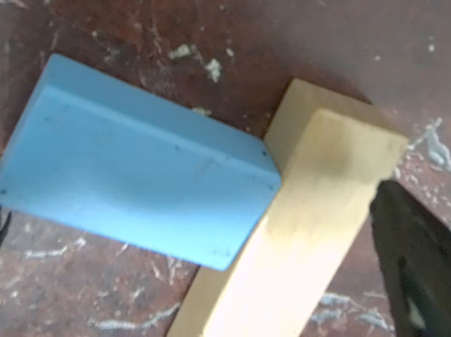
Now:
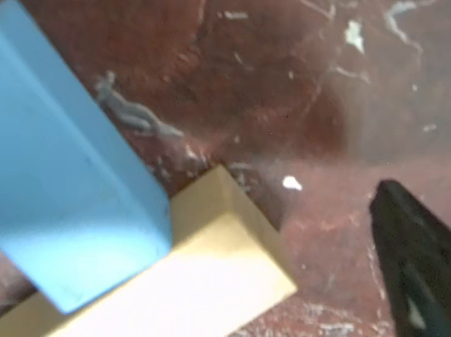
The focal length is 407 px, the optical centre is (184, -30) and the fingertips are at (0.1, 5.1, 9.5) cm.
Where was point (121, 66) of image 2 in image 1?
[447, 116]
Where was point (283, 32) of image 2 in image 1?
out of view
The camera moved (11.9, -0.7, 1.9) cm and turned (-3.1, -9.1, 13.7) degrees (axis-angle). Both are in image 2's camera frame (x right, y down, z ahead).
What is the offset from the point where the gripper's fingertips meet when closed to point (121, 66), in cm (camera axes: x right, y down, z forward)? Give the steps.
Same point in image 1: (447, 116)
Lens distortion: small
With the camera's turn undone = (447, 116) rotated by (3.1, 9.1, -13.7) degrees = (574, 28)
Disparity in x = 574 - 121 = 453 px
Pixels from centre = 574 - 184 = 390 px
Depth = (focal length * move right - pixels from centre * move ahead) / disparity = (407 * 11.9 - 390 * 1.9) / 453 = (4843.3 - 741) / 453 = 4102.3 / 453 = 9.1 cm
Right of the camera = (x - centre x) * depth / focal length = (121 - 184) * 9.1 / 407 = -1.4 cm
Down from the camera = (y - centre y) * depth / focal length = (66 - (-30)) * 9.1 / 407 = 2.1 cm
From the fingertips = (right, down, depth) - fingertips = (-1.4, 2.1, 9.1) - (0.1, 5.1, 9.5) = (-1.5, -3.0, -0.4) cm
If I closed now, would that point be between the fingertips? no
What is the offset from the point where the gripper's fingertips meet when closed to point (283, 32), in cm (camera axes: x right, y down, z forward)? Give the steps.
Same point in image 1: out of view, so can't triangulate
Depth by eye: about 9.3 cm
Right of the camera = (x - centre x) * depth / focal length = (283 - 184) * 9.3 / 407 = 2.3 cm
Down from the camera = (y - centre y) * depth / focal length = (32 - (-30)) * 9.3 / 407 = 1.4 cm
From the fingertips = (right, down, depth) - fingertips = (2.3, 1.4, 9.3) - (0.1, 5.1, 9.5) = (2.2, -3.7, -0.2) cm
If I closed now, would that point be between the fingertips? no
